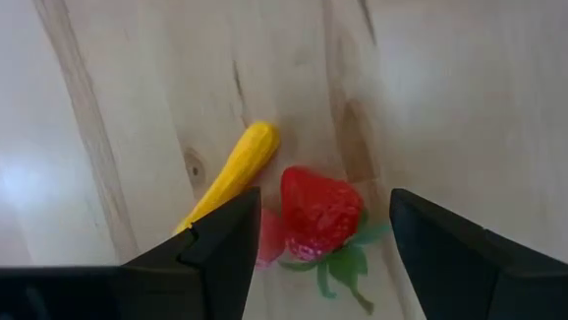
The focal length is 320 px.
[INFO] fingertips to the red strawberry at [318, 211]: 7 millimeters
